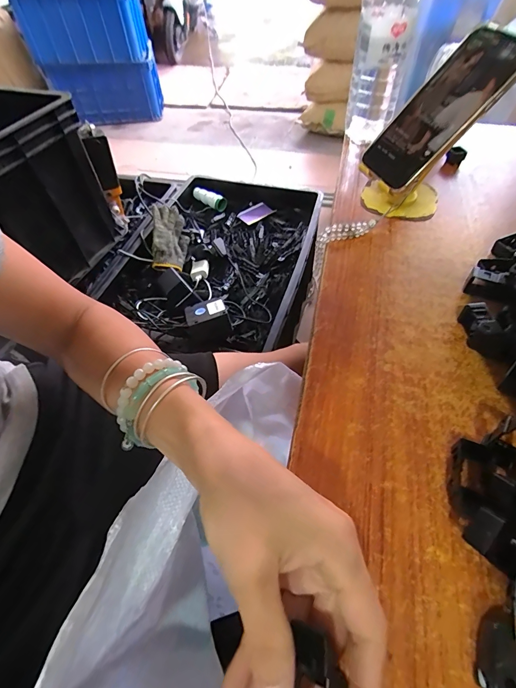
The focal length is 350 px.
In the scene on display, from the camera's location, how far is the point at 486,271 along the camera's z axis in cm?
32.4

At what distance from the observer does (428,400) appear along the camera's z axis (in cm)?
27.4

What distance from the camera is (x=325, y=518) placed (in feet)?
0.540

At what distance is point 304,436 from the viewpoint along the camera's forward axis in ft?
0.871

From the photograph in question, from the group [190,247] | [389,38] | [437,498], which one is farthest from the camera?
[190,247]

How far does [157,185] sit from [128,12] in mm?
1448

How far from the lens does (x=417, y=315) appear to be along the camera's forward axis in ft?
1.054

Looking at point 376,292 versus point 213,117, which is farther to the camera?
point 213,117

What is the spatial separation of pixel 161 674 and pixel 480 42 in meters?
0.670

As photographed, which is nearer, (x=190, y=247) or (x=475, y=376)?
(x=475, y=376)

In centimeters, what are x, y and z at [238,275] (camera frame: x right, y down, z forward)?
(-4.8, -17.0, 84.3)

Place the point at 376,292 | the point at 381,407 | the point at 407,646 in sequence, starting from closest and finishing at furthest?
the point at 407,646 < the point at 381,407 < the point at 376,292

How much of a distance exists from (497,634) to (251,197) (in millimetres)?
1020

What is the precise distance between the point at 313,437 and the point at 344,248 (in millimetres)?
218

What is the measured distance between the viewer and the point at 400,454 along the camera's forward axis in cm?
25.1

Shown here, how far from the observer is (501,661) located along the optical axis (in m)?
0.175

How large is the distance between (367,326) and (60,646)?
0.315 meters

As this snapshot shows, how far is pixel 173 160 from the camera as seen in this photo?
69.49 inches

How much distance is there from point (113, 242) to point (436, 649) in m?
0.878

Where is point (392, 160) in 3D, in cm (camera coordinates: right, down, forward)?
(15.3, -21.0, 38.1)

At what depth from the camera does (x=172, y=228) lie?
87.6 centimetres

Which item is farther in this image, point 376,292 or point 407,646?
point 376,292

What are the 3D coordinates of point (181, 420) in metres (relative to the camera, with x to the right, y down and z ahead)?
(-0.046, 0.045, 0.213)
